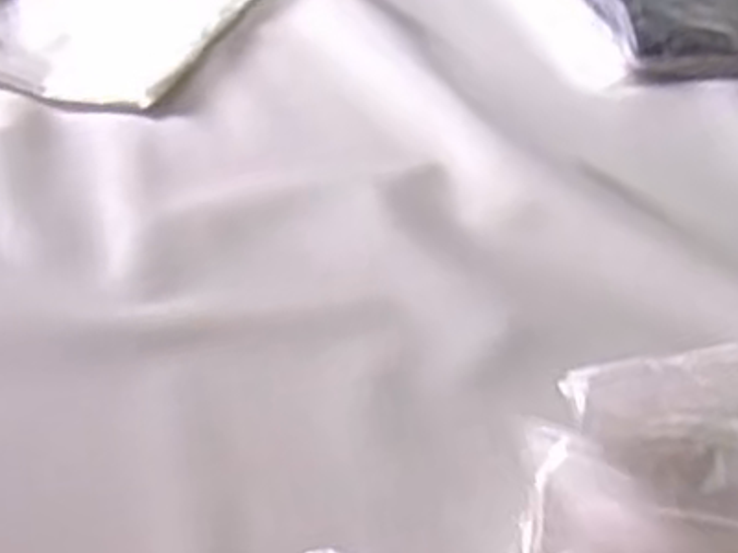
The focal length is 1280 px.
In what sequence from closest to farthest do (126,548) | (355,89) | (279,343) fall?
(126,548) < (279,343) < (355,89)

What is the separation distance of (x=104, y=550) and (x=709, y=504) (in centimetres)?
25.5

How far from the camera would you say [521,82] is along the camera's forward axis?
1025mm

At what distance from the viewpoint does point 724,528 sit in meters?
0.549

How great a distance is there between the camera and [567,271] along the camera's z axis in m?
0.772

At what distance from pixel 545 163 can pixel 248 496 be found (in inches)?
15.37

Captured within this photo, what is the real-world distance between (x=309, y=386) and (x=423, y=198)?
0.210 metres

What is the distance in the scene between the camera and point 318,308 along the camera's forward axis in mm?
741

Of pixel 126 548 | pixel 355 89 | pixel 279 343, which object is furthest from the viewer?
pixel 355 89

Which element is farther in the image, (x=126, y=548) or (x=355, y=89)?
(x=355, y=89)

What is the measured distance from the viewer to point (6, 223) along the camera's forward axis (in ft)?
2.632

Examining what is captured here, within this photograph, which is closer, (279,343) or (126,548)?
(126,548)

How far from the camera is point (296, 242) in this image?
2.620 ft

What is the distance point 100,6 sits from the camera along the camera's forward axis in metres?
1.066

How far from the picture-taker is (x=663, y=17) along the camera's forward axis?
1.042 m

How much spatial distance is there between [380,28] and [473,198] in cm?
31.5

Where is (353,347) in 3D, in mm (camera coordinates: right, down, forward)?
(-10, 39, 713)

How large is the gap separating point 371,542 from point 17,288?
28.5cm

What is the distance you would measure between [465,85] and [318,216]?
25.5 centimetres

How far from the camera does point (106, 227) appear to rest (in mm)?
799

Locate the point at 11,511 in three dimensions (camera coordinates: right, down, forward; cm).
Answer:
(-16.7, 11.1, 58.2)

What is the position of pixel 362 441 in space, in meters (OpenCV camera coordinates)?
(-0.004, 0.082, 0.644)
